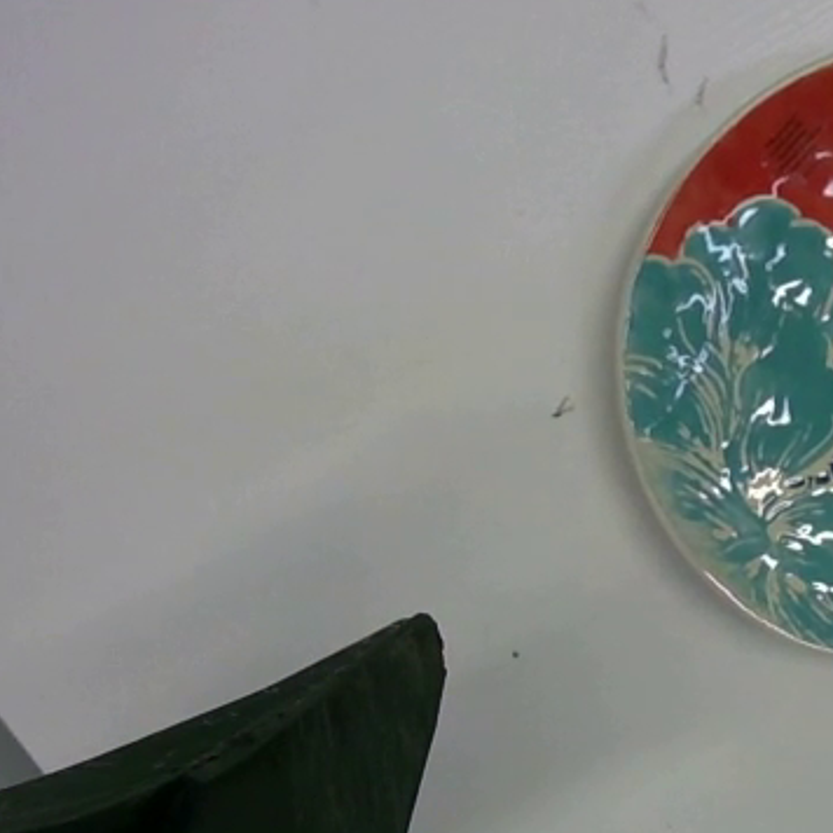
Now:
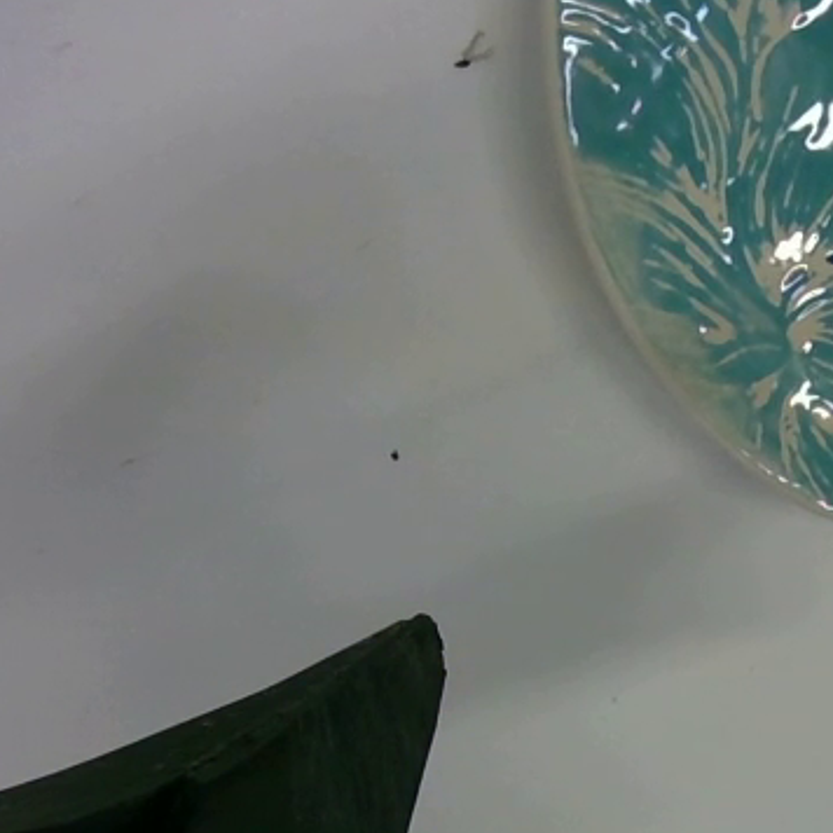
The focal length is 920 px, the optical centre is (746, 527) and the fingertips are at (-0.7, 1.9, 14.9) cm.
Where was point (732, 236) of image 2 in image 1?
[729, 475]
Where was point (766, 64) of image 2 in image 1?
[741, 379]
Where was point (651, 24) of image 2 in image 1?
[674, 363]
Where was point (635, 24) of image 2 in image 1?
[665, 364]
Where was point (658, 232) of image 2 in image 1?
[683, 475]
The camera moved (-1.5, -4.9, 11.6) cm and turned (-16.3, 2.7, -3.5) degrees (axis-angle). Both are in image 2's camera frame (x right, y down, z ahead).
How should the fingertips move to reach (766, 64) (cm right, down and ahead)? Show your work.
Match in image 1: (741, 379)
Lens distortion: small
Without the rotation = (741, 379) rotated by (16.3, -2.7, 3.5) degrees = (713, 88)
Disparity in x = 713 - 766 = -53 px
Pixels from centre = 713 - 746 = -33 px
Depth = (focal length * move right - pixels from centre * move ahead) / disparity = (920 * (-1.5) - (-33) * 11.6) / (-53) = (-1380 - (-382.8)) / (-53) = -997.2 / (-53) = 18.8 cm
Right of the camera = (x - centre x) * depth / focal length = (766 - 746) * 18.8 / 920 = 0.4 cm
Down from the camera = (y - centre y) * depth / focal length = (64 - 527) * 18.8 / 920 = -9.5 cm
From the fingertips = (right, down, depth) - fingertips = (0.4, -9.5, 18.8) - (-0.7, 1.9, 14.9) = (1.1, -11.4, 3.9) cm
If I closed now, would that point be between the fingertips? no
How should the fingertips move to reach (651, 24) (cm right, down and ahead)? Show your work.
Match in image 1: (674, 363)
Lens distortion: small, but the shift is too small to rely on once the turn is undone
Estimated depth ≈ 17.7 cm
Right of the camera = (x - centre x) * depth / focal length = (651 - 746) * 17.7 / 920 = -1.8 cm
Down from the camera = (y - centre y) * depth / focal length = (24 - 527) * 17.7 / 920 = -9.7 cm
From the fingertips = (right, down, depth) - fingertips = (-1.8, -9.7, 17.7) - (-0.7, 1.9, 14.9) = (-1.1, -11.6, 2.8) cm
If I closed now, would that point be between the fingertips? no
